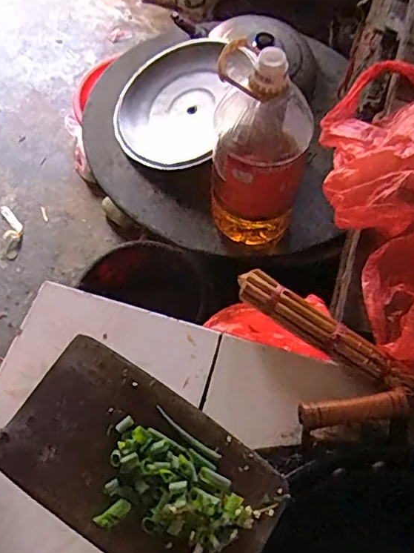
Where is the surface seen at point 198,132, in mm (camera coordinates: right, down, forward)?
(-17, -314, 1129)

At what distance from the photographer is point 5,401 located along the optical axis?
492mm

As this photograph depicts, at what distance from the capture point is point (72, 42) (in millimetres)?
1936

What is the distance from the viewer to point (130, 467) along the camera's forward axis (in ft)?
1.285

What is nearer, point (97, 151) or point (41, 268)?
point (97, 151)

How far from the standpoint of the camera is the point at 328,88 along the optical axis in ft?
4.025

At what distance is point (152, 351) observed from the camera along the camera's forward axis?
527mm

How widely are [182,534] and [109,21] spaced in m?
1.994

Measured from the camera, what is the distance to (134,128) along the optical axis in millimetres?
1102

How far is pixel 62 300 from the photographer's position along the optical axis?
54.5 cm

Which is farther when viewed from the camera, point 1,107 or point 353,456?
point 1,107

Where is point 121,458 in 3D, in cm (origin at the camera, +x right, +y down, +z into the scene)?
(-6.7, 14.2, 39.2)

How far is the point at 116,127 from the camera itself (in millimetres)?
1122

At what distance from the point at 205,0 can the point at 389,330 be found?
1931 millimetres

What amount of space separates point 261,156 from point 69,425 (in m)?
0.524

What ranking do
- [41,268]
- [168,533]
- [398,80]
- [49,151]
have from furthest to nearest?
[49,151]
[41,268]
[398,80]
[168,533]

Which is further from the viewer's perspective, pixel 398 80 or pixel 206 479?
pixel 398 80

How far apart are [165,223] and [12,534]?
68.3 centimetres

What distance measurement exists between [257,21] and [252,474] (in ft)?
3.565

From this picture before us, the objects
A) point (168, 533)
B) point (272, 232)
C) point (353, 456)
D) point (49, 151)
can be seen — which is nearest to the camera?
point (168, 533)

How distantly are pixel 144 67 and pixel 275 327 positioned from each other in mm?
801

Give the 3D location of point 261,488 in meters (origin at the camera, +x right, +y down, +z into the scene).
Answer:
(0.044, 0.171, 0.399)

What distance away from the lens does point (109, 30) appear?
193.3cm
